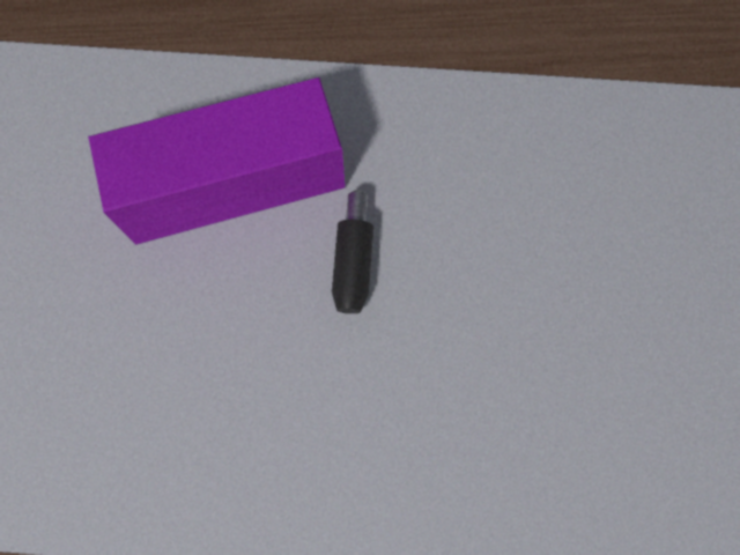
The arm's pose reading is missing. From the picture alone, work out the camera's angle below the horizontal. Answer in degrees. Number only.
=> 74
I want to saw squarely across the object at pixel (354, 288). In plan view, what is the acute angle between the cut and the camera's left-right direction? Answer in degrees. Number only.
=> 3
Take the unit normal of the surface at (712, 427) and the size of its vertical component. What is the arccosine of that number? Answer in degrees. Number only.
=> 0
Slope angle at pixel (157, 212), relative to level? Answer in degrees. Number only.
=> 90
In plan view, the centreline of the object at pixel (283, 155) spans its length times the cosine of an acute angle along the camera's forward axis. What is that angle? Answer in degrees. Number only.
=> 72
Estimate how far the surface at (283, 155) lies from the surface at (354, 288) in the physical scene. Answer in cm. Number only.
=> 5
